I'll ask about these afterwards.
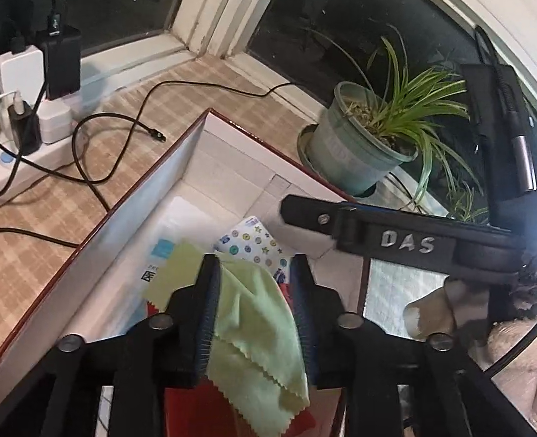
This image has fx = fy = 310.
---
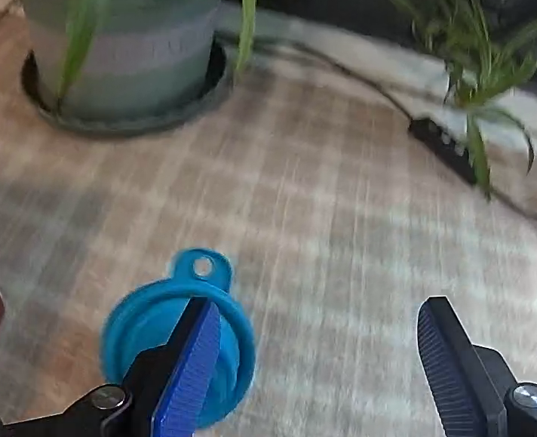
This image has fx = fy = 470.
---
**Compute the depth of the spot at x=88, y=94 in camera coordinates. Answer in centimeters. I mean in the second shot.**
Roughly 25.9 cm.

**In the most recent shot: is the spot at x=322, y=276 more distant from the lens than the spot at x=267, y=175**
No.

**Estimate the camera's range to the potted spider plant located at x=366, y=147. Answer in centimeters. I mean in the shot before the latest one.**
Roughly 37.4 cm.

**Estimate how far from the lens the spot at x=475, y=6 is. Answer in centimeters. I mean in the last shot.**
Roughly 24.3 cm.

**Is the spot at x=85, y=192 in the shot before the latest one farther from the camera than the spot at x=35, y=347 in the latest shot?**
Yes.

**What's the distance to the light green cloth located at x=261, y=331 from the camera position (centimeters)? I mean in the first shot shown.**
Roughly 15.8 cm.

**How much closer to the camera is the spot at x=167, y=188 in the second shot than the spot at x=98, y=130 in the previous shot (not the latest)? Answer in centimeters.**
4.2 cm.

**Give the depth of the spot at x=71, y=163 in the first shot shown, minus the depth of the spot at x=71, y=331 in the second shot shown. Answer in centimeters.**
6.6 cm.

